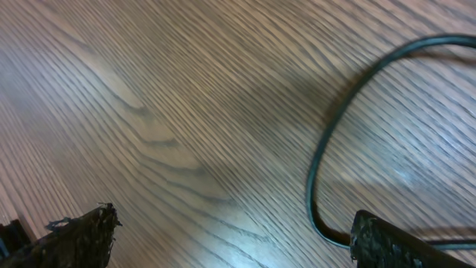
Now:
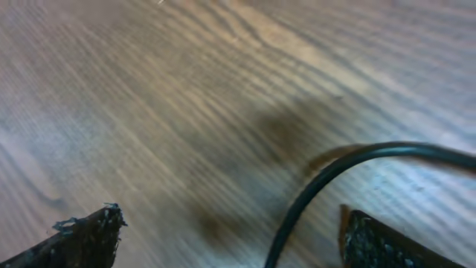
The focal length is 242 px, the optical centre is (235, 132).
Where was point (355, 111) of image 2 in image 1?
[404, 24]
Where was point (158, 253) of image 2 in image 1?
[227, 144]
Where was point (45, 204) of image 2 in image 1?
[129, 111]
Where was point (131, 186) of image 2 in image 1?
[203, 93]
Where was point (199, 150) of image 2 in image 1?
[263, 61]
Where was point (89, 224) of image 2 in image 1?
on the gripper
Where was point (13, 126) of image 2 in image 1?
[96, 49]
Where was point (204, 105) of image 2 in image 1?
[269, 23]
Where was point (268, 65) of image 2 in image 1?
out of view
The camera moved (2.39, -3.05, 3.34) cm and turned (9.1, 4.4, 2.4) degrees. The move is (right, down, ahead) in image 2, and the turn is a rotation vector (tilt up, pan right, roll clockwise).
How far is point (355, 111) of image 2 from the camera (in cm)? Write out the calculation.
Same point in image 1: (404, 24)
Lens distortion: small
Without the rotation = (404, 24) rotated by (-9.1, -4.4, -2.4) degrees = (366, 65)
Disparity in y = 65 - 111 = -46 px
Pixels from centre = 65 - 132 = -67 px
Depth = (focal length * move down - pixels from centre * move ahead) / disparity = (242 * (-3.05) - (-67) * 3.34) / (-46) = (-738.1 - (-223.78)) / (-46) = -514.32 / (-46) = 11.2 cm
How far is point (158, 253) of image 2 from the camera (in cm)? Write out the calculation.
Same point in image 1: (227, 144)
Lens distortion: small
Without the rotation = (227, 144) rotated by (-9.1, -4.4, -2.4) degrees = (209, 184)
Disparity in y = 184 - 253 = -69 px
Pixels from centre = 184 - 132 = 52 px
Depth = (focal length * move down - pixels from centre * move ahead) / disparity = (242 * (-3.05) - 52 * 3.34) / (-69) = (-738.1 - 173.68) / (-69) = -911.78 / (-69) = 13.2 cm
